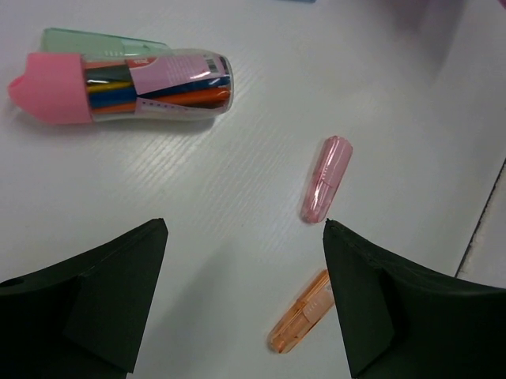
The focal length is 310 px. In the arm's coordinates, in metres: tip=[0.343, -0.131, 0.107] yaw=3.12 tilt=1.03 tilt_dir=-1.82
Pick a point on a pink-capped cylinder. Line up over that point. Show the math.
Pink-capped cylinder: pixel (336, 153)
Spot straight below the gripper: (201, 228)
Gap right in the image ≈ 0.124 m
Gap up in the image ≈ 0.069 m
Image right, in the arm's axes = (cos(yaw), sin(yaw)) = (cos(3.12), sin(3.12)) = (-1.000, 0.022)
Image up, in the arm's axes = (-sin(yaw), cos(yaw)) = (-0.022, -1.000)
Move = gap right × image right + gap up × image up = 0.124 × (-1.000, 0.022) + 0.069 × (-0.022, -1.000) = (-0.126, -0.066) m
Target = tip + move = (0.343, -0.131) + (-0.126, -0.066) = (0.217, -0.197) m
Distance to move = √((-0.126)² + (-0.066)²) = 0.142 m
Already lined up (within 0.02 m)? 0.142 ≥ 0.02, so no
